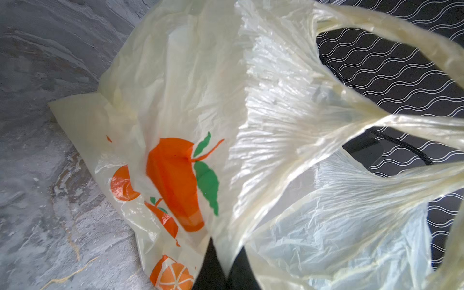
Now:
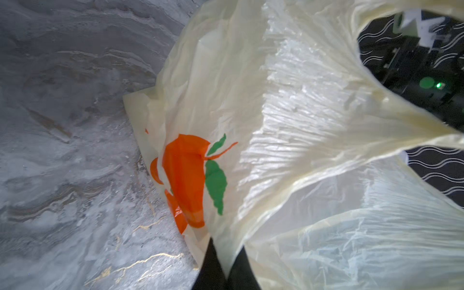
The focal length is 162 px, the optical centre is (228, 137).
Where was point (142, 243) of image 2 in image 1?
out of view
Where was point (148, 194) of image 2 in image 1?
[70, 229]
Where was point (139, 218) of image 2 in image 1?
[52, 268]
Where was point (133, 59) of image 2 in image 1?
[57, 49]
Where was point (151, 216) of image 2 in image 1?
[74, 261]
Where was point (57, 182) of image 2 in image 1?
out of view
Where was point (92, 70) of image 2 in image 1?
out of view
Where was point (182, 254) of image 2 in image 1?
out of view
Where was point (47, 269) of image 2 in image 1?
out of view
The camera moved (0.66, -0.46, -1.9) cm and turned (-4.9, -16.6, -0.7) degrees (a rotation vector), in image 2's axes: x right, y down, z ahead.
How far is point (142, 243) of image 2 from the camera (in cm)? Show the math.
In image 1: out of view, so can't triangulate
Estimated depth ≈ 22.9 cm
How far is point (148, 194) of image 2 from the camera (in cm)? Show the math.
In image 1: (70, 229)
Lens distortion: small, but non-square pixels can throw off triangulation
Estimated depth ≈ 24.3 cm
